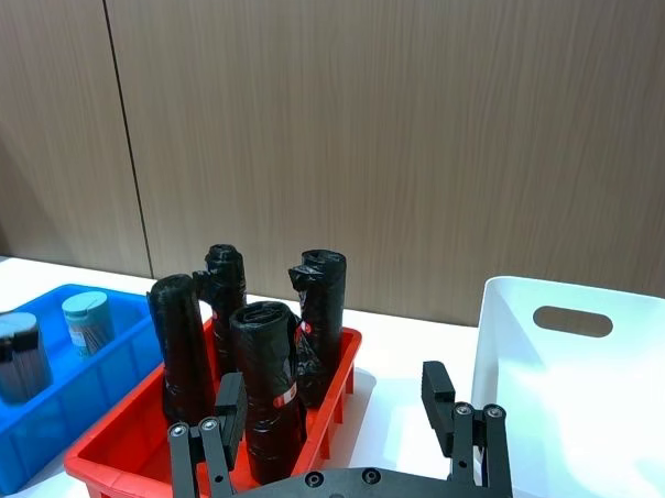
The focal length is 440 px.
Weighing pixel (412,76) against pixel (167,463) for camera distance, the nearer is pixel (167,463).
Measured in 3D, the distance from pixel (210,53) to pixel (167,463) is 0.503 meters.
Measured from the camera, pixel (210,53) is 0.584 meters away.
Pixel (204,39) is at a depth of 0.580 meters.
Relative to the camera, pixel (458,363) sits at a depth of 0.541 meters.
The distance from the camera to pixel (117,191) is 0.712 meters.
